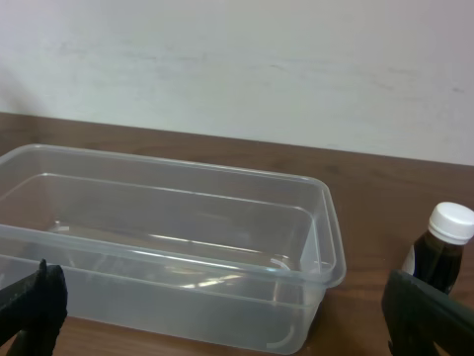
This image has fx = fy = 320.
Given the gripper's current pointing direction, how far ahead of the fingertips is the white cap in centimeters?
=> 13.3
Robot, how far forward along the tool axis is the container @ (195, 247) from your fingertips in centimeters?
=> 21.8
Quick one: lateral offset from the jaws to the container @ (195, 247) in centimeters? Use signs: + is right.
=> -3.4
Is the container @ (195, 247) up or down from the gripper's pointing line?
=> down
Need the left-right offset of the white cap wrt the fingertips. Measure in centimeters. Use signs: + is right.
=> +17.2
